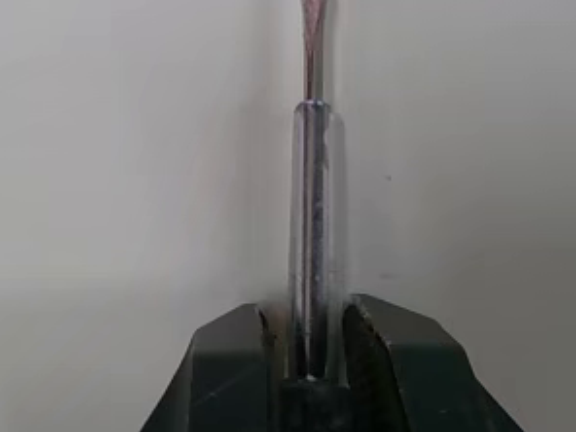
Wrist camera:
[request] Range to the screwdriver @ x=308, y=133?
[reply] 106 millimeters.
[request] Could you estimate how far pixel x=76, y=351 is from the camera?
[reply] 96 millimeters.
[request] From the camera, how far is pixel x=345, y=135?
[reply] 108 millimeters.
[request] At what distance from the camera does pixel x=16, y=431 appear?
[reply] 93 millimeters.
